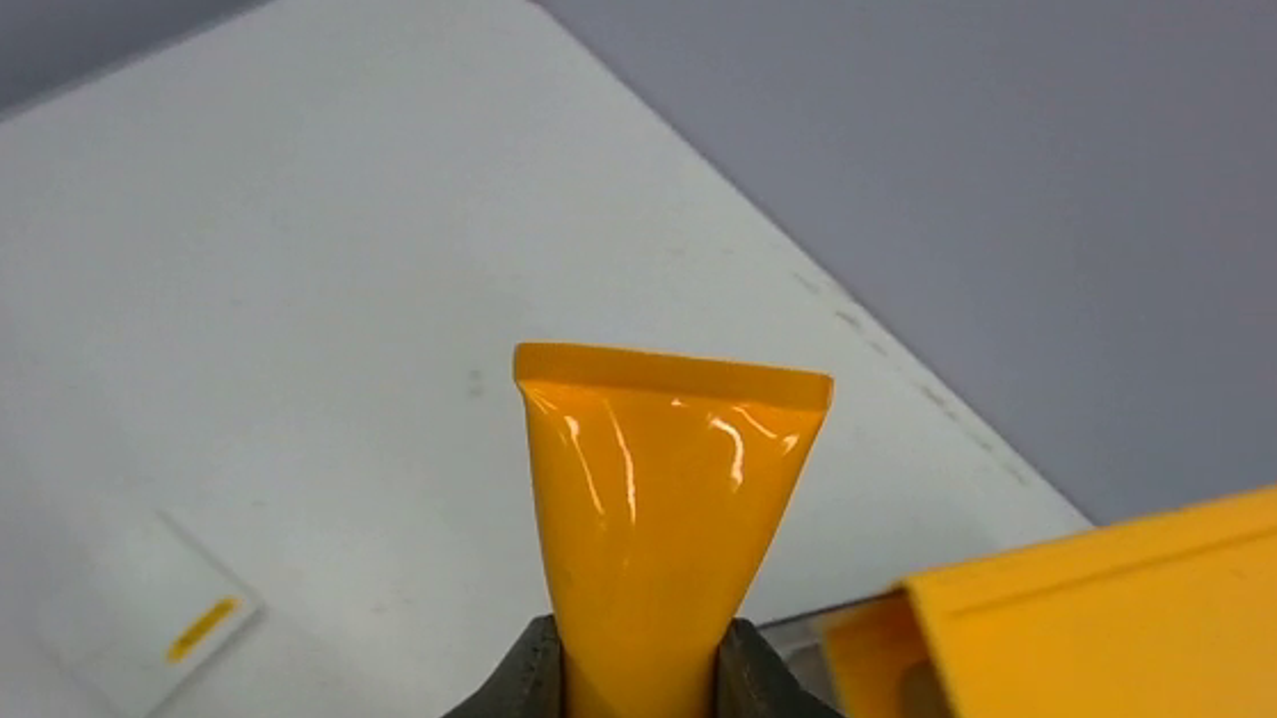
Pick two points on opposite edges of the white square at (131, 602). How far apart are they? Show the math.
Actual size ~ 7.3 cm
Opposite edges: (93, 563), (195, 669)
Size in the image = sqrt((195 - 93)**2 + (669 - 563)**2) = 147 px
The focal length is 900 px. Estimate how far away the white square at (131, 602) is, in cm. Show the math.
Distance = focal length * actual size / size in the image = 900 * 7.3 / 147 = 44.7 cm
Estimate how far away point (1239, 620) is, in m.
0.29
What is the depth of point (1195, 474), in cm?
51.2
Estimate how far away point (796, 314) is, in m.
0.58
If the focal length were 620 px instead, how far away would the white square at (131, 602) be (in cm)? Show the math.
Distance = focal length * actual size / size in the image = 620 * 7.3 / 147 = 30.8 cm
